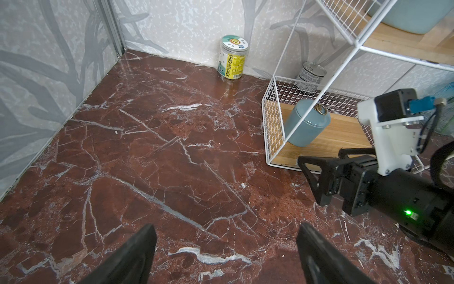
Q: is the white jar over 180 mm wide
A: no
Q: Need the farther of the white jar and the small blue canister from the camera.
A: The white jar.
Q: What's the camera's distance to the metal can at (312, 72)?
A: It's about 487 mm away.
Q: How far does the white jar at (234, 44) sit from the small blue canister at (317, 119)?
A: About 291 mm.
